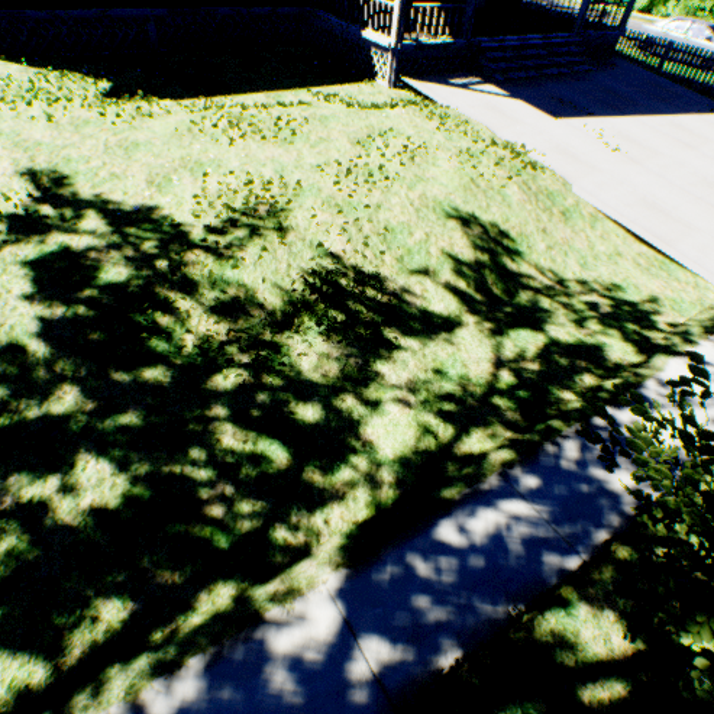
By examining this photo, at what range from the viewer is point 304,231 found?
288 inches

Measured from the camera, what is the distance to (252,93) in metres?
12.2

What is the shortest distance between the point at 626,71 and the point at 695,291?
491 inches

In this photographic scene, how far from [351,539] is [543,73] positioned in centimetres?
1574

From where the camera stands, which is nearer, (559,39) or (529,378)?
(529,378)

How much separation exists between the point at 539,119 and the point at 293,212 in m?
8.46

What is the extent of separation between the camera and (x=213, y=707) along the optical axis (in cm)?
333

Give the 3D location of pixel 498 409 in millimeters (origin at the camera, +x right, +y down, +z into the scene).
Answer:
(1789, 666, 5799)

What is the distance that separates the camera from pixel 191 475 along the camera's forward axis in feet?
15.7

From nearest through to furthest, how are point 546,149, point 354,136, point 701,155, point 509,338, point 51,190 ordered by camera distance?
point 509,338
point 51,190
point 354,136
point 546,149
point 701,155

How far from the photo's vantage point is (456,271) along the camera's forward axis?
7.45 metres

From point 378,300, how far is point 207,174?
392cm

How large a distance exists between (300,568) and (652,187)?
36.6 ft

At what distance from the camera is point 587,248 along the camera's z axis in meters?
8.71

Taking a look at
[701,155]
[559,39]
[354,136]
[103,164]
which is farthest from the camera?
[559,39]

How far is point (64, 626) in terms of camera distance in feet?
12.2

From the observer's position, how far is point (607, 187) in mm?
10245

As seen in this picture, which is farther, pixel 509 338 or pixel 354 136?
pixel 354 136

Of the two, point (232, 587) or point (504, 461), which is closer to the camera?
point (232, 587)

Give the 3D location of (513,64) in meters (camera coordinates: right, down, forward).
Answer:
(4.68, -8.71, 14.22)

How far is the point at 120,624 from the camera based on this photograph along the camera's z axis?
3763 millimetres

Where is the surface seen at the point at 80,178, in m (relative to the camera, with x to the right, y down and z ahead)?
(-4.54, -2.91, 7.77)

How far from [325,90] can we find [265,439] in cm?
1117
